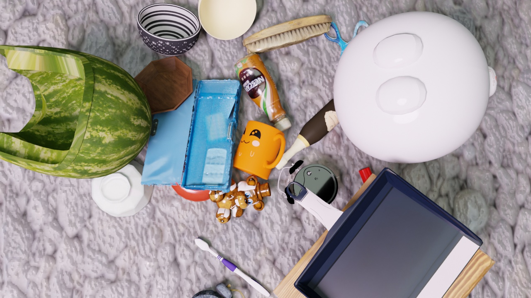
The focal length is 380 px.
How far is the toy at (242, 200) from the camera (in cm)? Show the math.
Opposite edges: (213, 202), (268, 183)
Real size across the line of sight ≈ 11.4 cm
Size in the image = √((268 - 213)² + (202 - 183)²) = 58 px
Depth = focal length × real size / size in the image = 380 × 11.4 / 58 = 74.7 cm
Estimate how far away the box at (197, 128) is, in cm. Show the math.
Opposite edges: (194, 81), (193, 189)
Real size across the line of sight ≈ 21.2 cm
Size in the image = √((194 - 193)² + (189 - 81)²) = 108 px
Depth = focal length × real size / size in the image = 380 × 21.2 / 108 = 74.6 cm
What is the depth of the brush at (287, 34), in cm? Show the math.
Opposite edges: (243, 46), (332, 20)
Real size across the line of sight ≈ 19.1 cm
Size in the image = √((332 - 243)² + (46 - 20)²) = 93 px
Depth = focal length × real size / size in the image = 380 × 19.1 / 93 = 78.0 cm
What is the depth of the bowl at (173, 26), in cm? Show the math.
Opposite edges: (137, 27), (201, 27)
Real size across the line of sight ≈ 12.7 cm
Size in the image = 201 - 137 = 64 px
Depth = focal length × real size / size in the image = 380 × 12.7 / 64 = 75.4 cm
